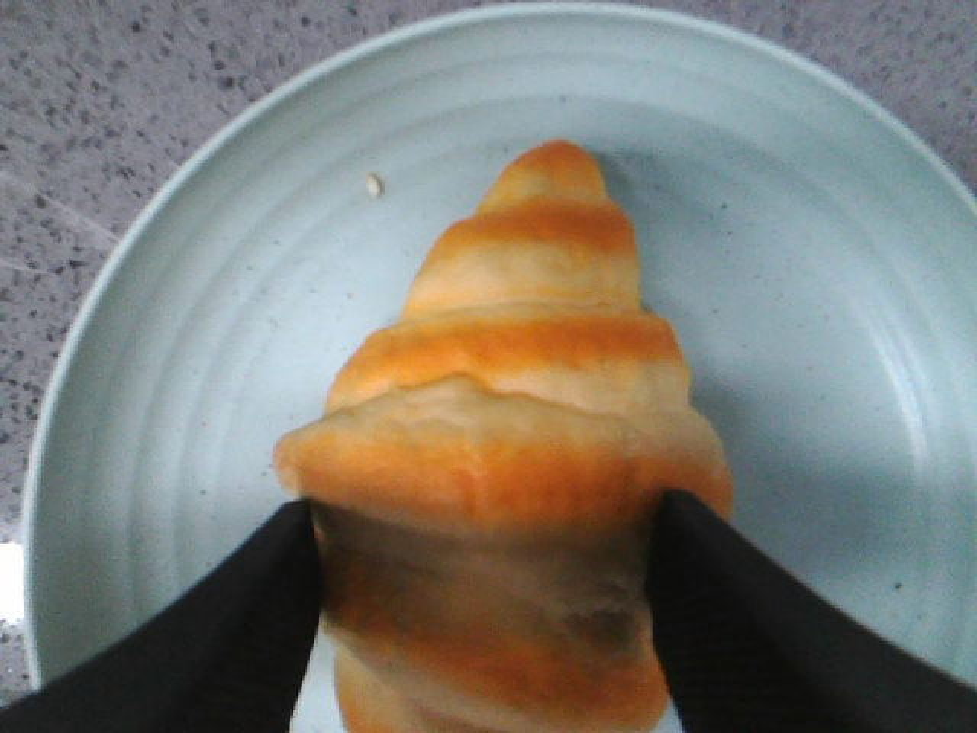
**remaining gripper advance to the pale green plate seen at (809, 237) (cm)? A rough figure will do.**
7 centimeters along the approach axis.

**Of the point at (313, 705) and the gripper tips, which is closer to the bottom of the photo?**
The point at (313, 705) is nearer the bottom of the photo than the gripper tips.

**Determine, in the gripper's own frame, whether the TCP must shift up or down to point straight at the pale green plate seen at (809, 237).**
It's up in the gripper's frame.

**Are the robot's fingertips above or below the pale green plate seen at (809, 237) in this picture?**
In the picture, the robot's fingertips are below the pale green plate seen at (809, 237).

